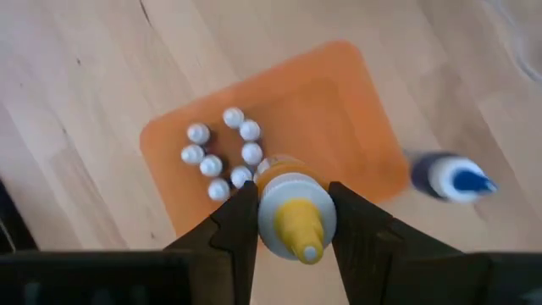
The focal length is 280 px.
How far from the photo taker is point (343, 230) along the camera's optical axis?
8.6cm

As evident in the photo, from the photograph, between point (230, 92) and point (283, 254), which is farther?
point (230, 92)

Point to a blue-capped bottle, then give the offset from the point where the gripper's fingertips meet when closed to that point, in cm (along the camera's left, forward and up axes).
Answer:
(454, 179), offset (-10.6, 6.4, 0.2)

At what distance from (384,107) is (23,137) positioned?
379mm

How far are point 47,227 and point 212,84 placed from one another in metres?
0.24

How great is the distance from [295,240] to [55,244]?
33.2 cm

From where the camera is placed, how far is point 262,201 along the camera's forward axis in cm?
9.0

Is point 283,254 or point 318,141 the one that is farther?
point 318,141

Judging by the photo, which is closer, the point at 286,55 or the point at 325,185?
the point at 325,185

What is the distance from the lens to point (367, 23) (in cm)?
26.4

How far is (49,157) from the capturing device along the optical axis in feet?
0.95

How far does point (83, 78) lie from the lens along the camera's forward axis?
11.23 inches

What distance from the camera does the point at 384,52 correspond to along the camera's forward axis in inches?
10.38

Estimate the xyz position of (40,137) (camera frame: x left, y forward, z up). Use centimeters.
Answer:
(24.7, 29.0, 1.7)

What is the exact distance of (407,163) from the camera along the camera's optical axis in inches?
10.44

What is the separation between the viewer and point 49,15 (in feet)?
0.94

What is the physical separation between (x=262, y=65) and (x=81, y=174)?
8.76 inches

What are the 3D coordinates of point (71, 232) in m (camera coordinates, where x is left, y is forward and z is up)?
(0.214, 0.291, -0.085)
